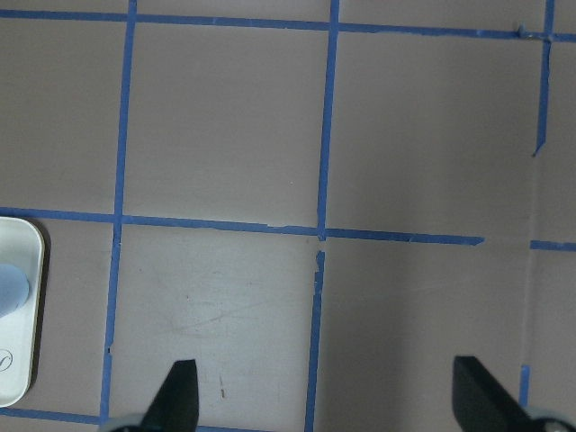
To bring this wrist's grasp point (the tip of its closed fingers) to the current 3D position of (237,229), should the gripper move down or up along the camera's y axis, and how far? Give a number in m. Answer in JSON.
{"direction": "up", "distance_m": 0.042}

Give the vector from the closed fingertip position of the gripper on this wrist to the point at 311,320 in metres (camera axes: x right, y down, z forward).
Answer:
(0.011, 0.064, 0.323)

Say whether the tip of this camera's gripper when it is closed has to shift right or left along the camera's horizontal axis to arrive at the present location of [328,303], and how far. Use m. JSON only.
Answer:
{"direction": "right", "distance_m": 0.031}

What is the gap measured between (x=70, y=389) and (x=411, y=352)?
0.404 metres

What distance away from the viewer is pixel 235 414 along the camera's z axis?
1.595 feet

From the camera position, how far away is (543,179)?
0.475 metres

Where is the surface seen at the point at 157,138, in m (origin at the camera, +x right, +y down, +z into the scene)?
(-0.159, -0.091, 0.492)

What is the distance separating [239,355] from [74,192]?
276 mm

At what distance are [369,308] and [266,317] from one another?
119mm

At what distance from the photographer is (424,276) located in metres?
0.479

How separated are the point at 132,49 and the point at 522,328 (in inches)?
22.01

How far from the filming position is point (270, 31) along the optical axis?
48.8cm

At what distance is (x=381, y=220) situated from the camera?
1.579 feet

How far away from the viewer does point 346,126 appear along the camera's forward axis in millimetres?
484

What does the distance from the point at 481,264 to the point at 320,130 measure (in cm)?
24.1

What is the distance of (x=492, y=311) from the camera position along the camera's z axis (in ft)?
1.561

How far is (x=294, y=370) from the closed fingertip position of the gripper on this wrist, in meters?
0.346

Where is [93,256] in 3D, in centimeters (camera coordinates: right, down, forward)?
(-23.6, 4.8, 49.4)

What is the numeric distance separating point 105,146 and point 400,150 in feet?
1.140

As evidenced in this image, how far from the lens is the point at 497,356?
18.71 inches

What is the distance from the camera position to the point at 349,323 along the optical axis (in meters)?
0.482

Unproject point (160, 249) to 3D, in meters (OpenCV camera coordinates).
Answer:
(-0.155, 0.040, 0.491)
